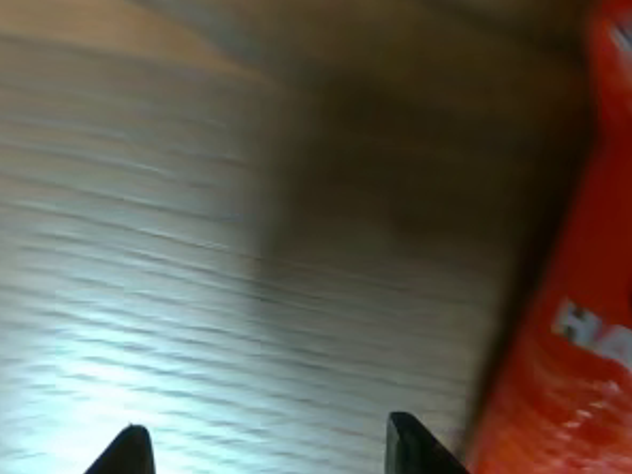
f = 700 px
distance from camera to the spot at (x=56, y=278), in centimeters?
I'd estimate 13.2 cm.
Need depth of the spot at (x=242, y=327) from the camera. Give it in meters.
It's roughly 0.134 m from the lens.
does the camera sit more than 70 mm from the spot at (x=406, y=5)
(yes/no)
Yes
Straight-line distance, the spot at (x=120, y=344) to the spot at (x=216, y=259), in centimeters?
My estimate is 2.6 cm.
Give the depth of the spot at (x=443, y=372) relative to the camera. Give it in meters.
Looks like 0.136 m.
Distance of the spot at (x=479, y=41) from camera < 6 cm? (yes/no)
No
